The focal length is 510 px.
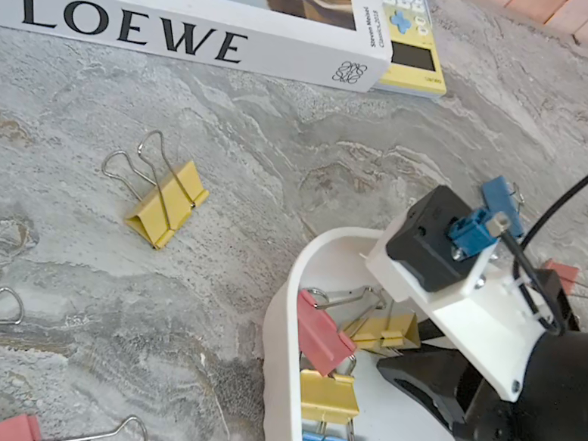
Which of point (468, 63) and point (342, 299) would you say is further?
point (468, 63)

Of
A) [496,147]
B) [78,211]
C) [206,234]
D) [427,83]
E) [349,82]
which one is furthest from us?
[496,147]

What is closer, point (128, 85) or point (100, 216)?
point (100, 216)

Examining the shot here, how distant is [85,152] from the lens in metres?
0.309

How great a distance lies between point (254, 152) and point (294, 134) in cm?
3.7

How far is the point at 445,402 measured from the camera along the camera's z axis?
24.9 cm

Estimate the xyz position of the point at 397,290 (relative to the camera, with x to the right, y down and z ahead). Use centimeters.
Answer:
(4.5, 3.0, 22.1)

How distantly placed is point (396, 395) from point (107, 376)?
184 mm

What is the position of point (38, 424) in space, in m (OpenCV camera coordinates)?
(-0.128, 0.096, 0.245)

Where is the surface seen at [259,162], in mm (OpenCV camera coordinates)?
(-25, -36, 359)

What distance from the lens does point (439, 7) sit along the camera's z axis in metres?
0.513

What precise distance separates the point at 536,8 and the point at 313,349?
19.81 inches

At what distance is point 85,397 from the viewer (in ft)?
0.848

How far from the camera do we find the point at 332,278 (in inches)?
12.26

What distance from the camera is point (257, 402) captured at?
295 mm

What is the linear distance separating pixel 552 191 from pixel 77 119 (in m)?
0.414

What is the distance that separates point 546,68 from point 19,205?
0.520 meters

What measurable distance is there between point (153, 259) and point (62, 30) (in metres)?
0.145

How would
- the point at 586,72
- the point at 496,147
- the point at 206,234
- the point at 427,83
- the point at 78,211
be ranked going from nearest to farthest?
the point at 78,211, the point at 206,234, the point at 427,83, the point at 496,147, the point at 586,72

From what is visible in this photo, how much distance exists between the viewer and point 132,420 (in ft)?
0.863

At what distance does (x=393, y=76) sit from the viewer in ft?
1.400

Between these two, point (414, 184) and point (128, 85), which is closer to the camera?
point (128, 85)

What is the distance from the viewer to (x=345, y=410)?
286 millimetres
